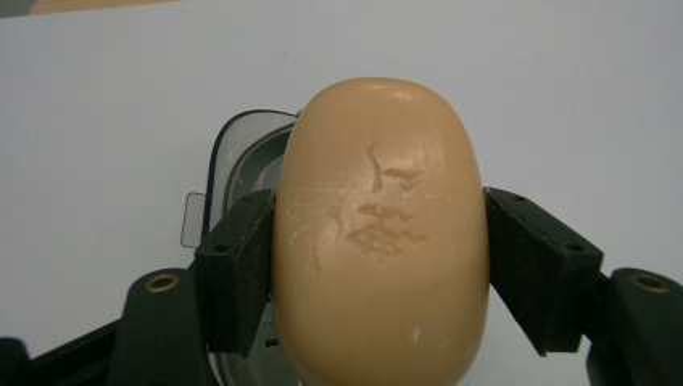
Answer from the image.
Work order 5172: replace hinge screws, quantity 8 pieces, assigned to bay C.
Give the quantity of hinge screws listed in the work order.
8 pieces
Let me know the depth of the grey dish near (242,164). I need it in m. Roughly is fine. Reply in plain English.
0.16 metres.
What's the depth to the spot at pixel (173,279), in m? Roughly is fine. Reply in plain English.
The camera is 0.07 metres from the spot at pixel (173,279).
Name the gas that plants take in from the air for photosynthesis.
Carbon dioxide
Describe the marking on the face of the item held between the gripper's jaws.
It has worn, indented marks that look like written characters.
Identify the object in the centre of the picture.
It looks like a rounded bar of soap.
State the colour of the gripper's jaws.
The gripper's jaws are black.
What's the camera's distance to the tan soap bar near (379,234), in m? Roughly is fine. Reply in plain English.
Approximately 0.08 metres.
